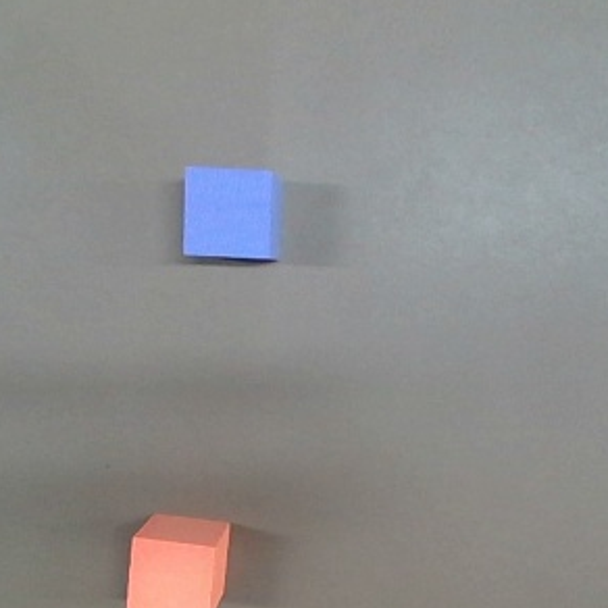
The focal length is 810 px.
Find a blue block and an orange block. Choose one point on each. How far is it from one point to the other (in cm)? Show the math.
Blue block: at (232, 207), depth ≈ 54.7 cm
Orange block: at (178, 556), depth ≈ 58.2 cm
Offset in the image plane ≈ 24.9 cm
Depth offset = 58.2 − 54.7 = 3.5 cm
Distance = √(offset in the image plane² + depth offset²) = √(24.9² + 3.5²) = 25.1 cm
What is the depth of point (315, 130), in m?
0.60
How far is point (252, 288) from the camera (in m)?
0.61
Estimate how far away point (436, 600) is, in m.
0.65
